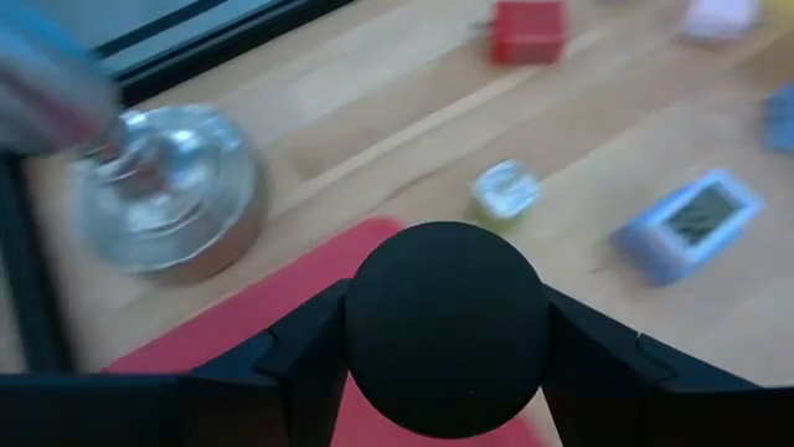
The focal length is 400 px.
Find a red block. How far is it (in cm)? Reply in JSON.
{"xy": [530, 24], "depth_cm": 31.8}
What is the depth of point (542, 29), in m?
0.316
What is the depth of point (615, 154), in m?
0.305
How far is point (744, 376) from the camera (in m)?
0.248
